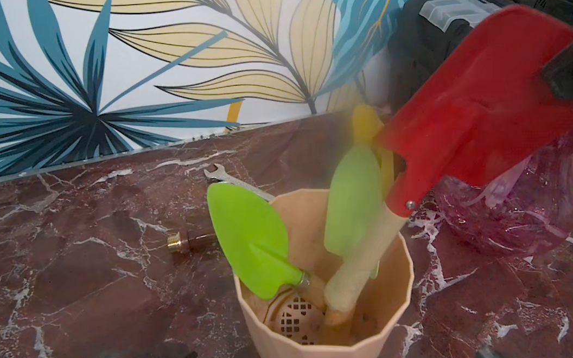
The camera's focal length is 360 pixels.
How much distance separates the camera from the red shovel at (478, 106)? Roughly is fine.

16 centimetres.

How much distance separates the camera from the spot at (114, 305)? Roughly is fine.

39 centimetres.

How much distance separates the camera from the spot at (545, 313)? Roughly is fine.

38 centimetres.

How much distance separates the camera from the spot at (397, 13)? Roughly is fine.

61 centimetres.

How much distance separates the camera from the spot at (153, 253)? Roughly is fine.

44 centimetres.

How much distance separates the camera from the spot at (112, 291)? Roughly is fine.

40 centimetres.

